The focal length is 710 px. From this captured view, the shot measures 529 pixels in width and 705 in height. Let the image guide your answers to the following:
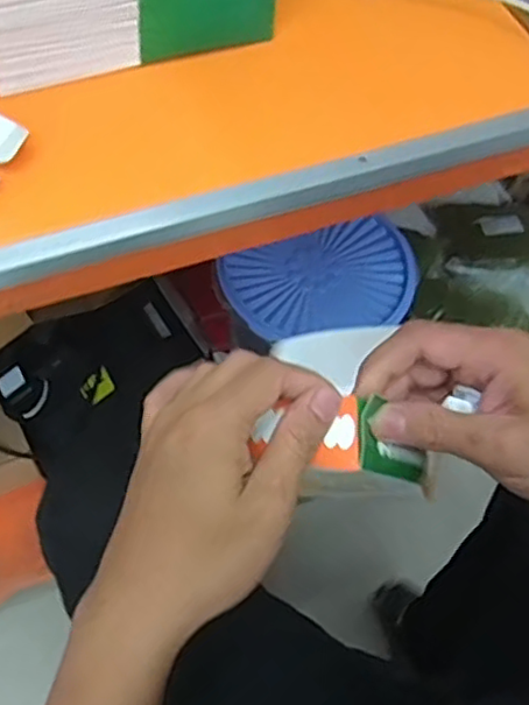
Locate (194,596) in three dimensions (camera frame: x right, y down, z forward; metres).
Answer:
(-0.029, 0.101, 0.291)

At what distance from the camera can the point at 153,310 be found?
39.98 inches

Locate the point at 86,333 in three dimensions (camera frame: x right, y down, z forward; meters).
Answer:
(-0.250, -0.026, 0.984)

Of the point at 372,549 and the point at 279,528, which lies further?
the point at 372,549

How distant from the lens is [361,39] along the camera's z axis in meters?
0.612

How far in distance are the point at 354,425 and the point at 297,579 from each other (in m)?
0.944

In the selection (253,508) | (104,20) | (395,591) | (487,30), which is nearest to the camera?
(253,508)

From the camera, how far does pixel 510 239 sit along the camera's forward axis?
1.163 metres

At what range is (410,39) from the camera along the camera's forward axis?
60.9cm

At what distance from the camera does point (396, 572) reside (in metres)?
1.191

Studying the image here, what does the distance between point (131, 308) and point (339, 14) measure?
0.520 metres

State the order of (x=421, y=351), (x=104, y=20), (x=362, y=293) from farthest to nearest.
1. (x=362, y=293)
2. (x=104, y=20)
3. (x=421, y=351)

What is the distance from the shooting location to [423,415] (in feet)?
1.093

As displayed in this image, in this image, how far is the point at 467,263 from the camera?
112.9 cm

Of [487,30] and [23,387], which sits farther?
[23,387]

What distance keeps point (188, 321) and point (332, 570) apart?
484mm

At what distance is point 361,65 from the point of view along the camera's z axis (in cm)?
62.0

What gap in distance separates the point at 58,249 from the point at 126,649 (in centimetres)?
26.7

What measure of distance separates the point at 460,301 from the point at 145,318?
0.455 m

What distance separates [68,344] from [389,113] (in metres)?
0.549

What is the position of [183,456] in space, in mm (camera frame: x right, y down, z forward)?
(-33, 42, 288)

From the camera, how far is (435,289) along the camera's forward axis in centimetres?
105.3
